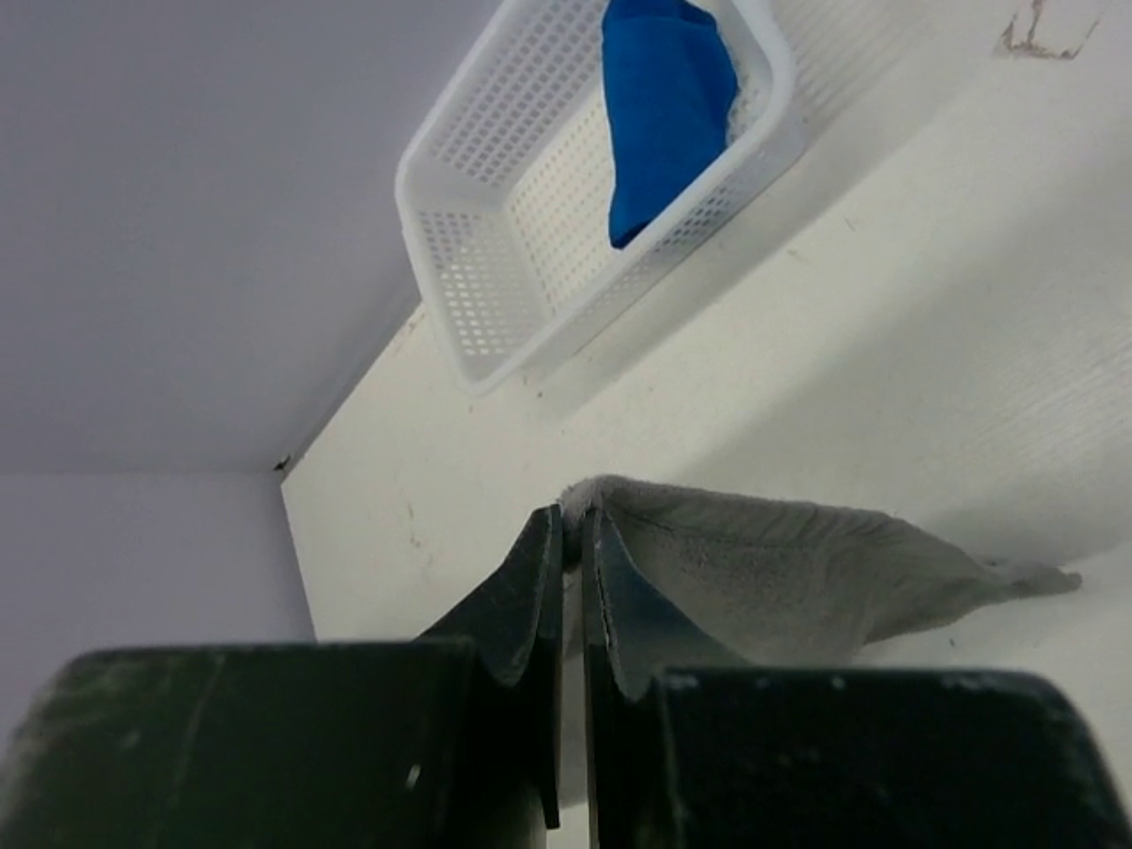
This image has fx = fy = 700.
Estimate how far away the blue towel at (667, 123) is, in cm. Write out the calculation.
Physical size ≈ 8.4 cm
Edges: (611, 123), (726, 123)
Apparent size = 726 - 611 = 115 px
Distance = focal length · physical size / apparent size = 700 · 8.4 / 115 = 51.1 cm
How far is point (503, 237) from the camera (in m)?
0.682
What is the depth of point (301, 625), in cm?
101.3
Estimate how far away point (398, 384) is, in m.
0.837
